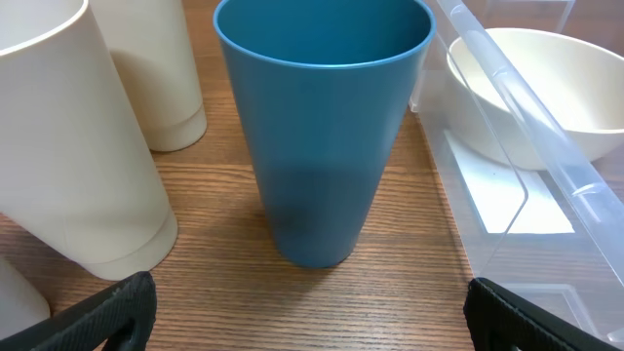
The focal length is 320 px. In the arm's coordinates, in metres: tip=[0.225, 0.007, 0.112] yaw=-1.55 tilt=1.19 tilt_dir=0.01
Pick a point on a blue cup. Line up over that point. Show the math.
Blue cup: at (324, 55)
Going straight down, the gripper lands: below the picture
Gap right in the picture ≈ 0.007 m
Gap up in the picture ≈ 0.132 m
Picture right, in the arm's axes = (cos(yaw), sin(yaw)) = (cos(-1.55), sin(-1.55)) = (0.021, -1.000)
Picture up, in the arm's axes = (-sin(yaw), cos(yaw)) = (1.000, 0.021)
Move = gap right · picture right + gap up · picture up = 0.007 · (0.021, -1.000) + 0.132 · (1.000, 0.021) = (0.132, -0.004) m
Target = tip + move = (0.225, 0.007) + (0.132, -0.004) = (0.357, 0.003) m
Length of the move = √(0.132² + (-0.004)²) = 0.132 m
Lined up already (within 0.02 m)? 0.132 ≥ 0.02, so no
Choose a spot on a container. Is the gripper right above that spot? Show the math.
Container: at (538, 214)
Going straight down, the gripper lands: below the picture
Gap right in the picture ≈ 0.111 m
Gap up in the picture ≈ 0.051 m
Picture right, in the arm's axes = (cos(yaw), sin(yaw)) = (cos(-1.55), sin(-1.55)) = (0.021, -1.000)
Picture up, in the arm's axes = (-sin(yaw), cos(yaw)) = (1.000, 0.021)
Move = gap right · picture right + gap up · picture up = 0.111 · (0.021, -1.000) + 0.051 · (1.000, 0.021) = (0.053, -0.110) m
Target = tip + move = (0.225, 0.007) + (0.053, -0.110) = (0.278, -0.103) m
Length of the move = √(0.053² + (-0.110)²) = 0.122 m
Lined up (within 0.02 m)? 0.122 ≥ 0.02, so no
